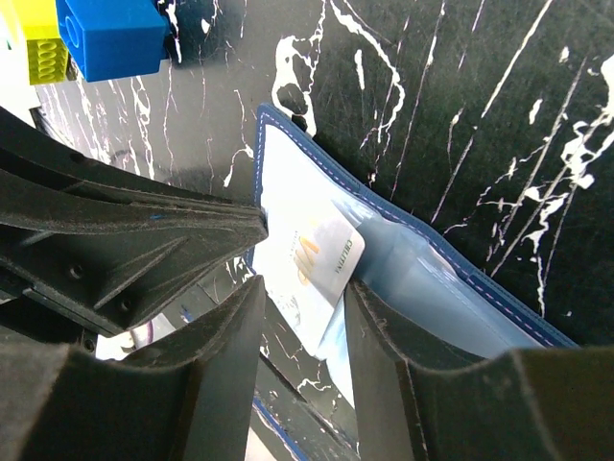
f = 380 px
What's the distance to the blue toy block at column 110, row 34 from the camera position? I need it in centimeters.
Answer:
It's 17.0 centimeters away.
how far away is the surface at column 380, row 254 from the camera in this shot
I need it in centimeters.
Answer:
It's roughly 12.6 centimeters from the lens.
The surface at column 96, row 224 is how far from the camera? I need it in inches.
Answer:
Close to 5.3 inches.
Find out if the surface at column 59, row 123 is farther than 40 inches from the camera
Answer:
No
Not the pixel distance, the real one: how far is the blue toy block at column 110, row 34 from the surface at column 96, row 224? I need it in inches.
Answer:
Roughly 3.7 inches in a straight line.
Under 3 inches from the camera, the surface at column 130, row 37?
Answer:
No
